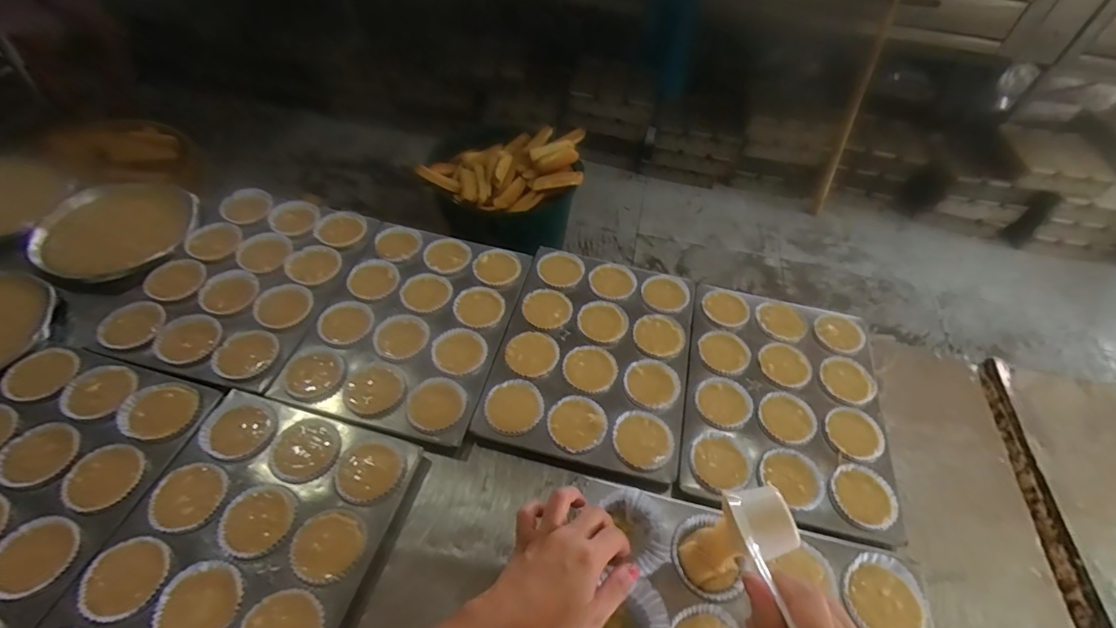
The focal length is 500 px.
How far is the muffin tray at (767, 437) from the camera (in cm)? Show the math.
Edges: (697, 286), (904, 544)
Actual size ≈ 41.7 cm
Size in pixels = √((904 − 697)² + (544 − 286)²) = 331 px
Depth = focal length × actual size ÷ size in pixels = 500 × 41.7 ÷ 331 = 63.0 cm
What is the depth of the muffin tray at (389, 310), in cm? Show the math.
Edges: (431, 233), (365, 426)
Actual size ≈ 27.0 cm
Size in pixels = √((431 − 365)² + (426 − 233)²) = 204 px
Depth = focal length × actual size ÷ size in pixels = 500 × 27.0 ÷ 204 = 66.2 cm
